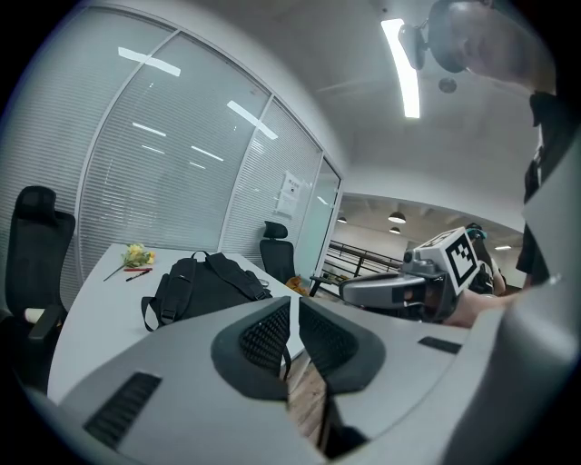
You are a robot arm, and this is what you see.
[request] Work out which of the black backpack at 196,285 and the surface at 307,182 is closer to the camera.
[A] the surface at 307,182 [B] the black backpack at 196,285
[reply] B
